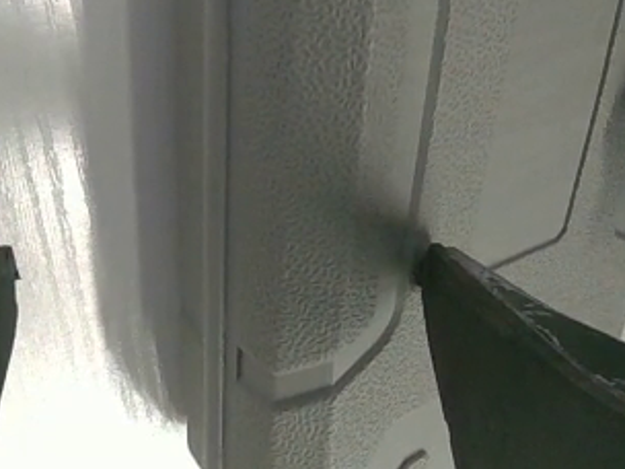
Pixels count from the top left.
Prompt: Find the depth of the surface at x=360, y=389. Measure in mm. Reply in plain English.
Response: Relative to the camera, the surface at x=360, y=389 sits at a depth of 158 mm.

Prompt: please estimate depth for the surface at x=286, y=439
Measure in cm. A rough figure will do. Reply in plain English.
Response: The distance between the lens and the surface at x=286, y=439 is 15 cm.

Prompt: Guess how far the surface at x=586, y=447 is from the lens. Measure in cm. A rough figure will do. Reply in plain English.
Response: The camera sees the surface at x=586, y=447 at a depth of 9 cm.

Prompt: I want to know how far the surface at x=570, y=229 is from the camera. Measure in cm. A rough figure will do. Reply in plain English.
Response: The surface at x=570, y=229 sits 18 cm from the camera.

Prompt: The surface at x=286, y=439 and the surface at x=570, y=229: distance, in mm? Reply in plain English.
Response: Going straight from the surface at x=286, y=439 to the surface at x=570, y=229 covers 78 mm.

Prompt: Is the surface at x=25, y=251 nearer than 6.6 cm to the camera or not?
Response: No.

